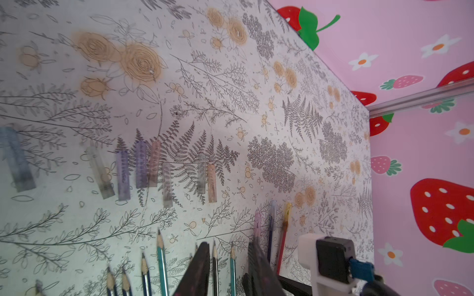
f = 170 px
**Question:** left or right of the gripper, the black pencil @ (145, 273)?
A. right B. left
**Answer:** B. left

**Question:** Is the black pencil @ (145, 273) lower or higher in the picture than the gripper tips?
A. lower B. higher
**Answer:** A. lower

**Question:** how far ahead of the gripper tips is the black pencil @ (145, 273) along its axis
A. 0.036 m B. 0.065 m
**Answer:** A. 0.036 m

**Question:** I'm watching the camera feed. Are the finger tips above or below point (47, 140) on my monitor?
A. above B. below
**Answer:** B. below

